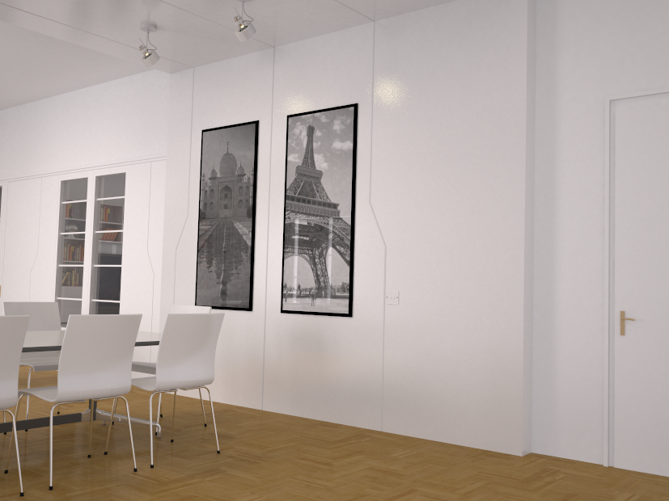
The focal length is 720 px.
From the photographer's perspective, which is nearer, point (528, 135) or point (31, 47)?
point (528, 135)

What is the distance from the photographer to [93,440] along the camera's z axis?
4.98 meters

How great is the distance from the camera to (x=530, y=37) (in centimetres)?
514

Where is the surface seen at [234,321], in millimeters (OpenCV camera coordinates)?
(-933, 664, 6715)

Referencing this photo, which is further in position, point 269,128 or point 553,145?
point 269,128

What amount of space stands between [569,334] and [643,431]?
760mm

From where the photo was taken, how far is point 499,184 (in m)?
5.15

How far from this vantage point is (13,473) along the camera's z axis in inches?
160

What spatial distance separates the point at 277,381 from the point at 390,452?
169 centimetres

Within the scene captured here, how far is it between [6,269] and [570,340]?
306 inches

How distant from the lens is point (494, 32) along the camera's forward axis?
5.25m

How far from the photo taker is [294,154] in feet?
20.8

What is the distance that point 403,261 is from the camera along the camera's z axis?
5.61 meters

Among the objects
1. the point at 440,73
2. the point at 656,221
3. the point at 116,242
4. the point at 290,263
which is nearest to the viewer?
the point at 656,221

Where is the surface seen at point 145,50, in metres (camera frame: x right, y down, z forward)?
(-1.61, -1.71, 6.07)

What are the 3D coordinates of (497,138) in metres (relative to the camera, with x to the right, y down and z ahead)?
(1.18, -0.81, 5.18)

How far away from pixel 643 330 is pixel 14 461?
401cm

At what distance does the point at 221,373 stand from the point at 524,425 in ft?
9.82

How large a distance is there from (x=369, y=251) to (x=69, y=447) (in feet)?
8.68

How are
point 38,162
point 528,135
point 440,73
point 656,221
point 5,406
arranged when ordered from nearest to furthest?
point 5,406, point 656,221, point 528,135, point 440,73, point 38,162

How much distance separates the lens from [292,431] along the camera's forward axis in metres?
5.54

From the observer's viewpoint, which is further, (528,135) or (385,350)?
(385,350)

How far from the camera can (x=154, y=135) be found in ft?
25.9
